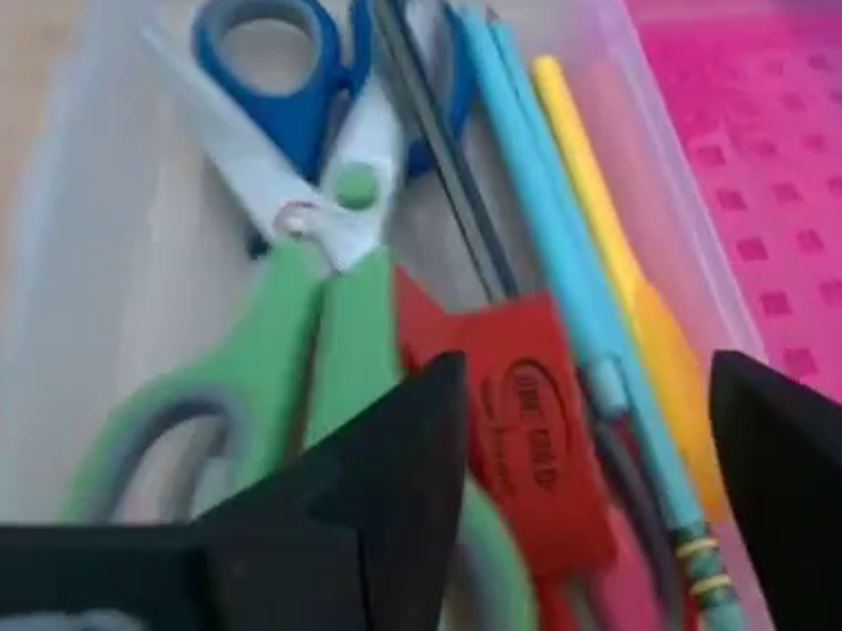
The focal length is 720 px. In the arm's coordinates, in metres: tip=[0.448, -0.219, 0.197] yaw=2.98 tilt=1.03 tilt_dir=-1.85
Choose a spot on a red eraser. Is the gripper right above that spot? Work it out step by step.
Red eraser: at (534, 434)
Where the gripper would land: (549, 440)
Gap right in the picture ≈ -0.002 m
Gap up in the picture ≈ 0.002 m
Picture right, in the arm's axes = (cos(yaw), sin(yaw)) = (cos(2.98), sin(2.98)) = (-0.987, 0.161)
Picture up, in the arm's axes = (-sin(yaw), cos(yaw)) = (-0.161, -0.987)
Move = gap right × picture right + gap up × picture up = -0.002 × (-0.987, 0.161) + 0.002 × (-0.161, -0.987) = (0.002, -0.002) m
New position = tip + move = (0.448, -0.219) + (0.002, -0.002) = (0.450, -0.221) m
Distance to move = √(0.002² + (-0.002)²) = 0.003 m
Lined up (within 0.02 m)? 0.003 < 0.02, so yes
